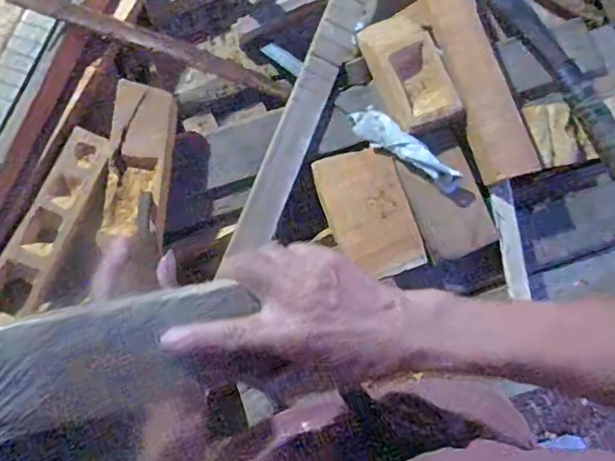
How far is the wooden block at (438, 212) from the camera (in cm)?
61.1
